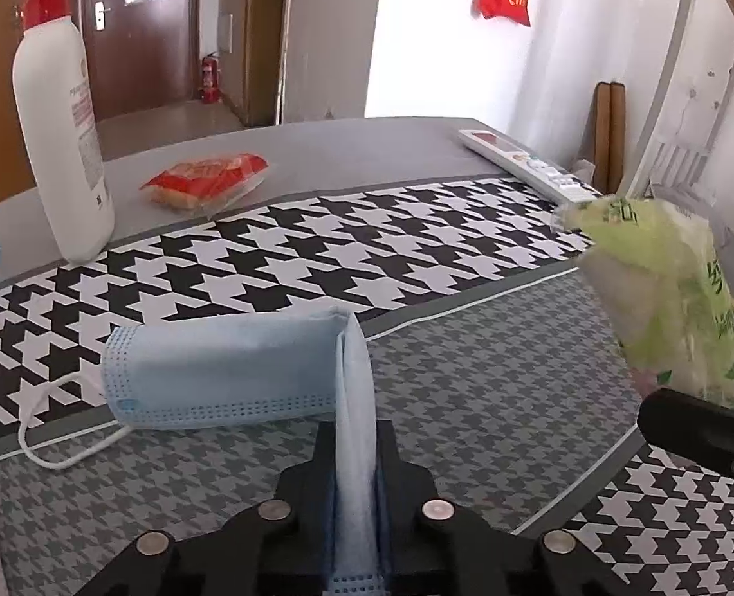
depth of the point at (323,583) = 0.063 metres
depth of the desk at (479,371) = 0.172 metres
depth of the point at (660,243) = 0.087 metres
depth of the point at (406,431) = 0.145 metres
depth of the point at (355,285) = 0.204 metres
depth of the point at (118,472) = 0.114 metres
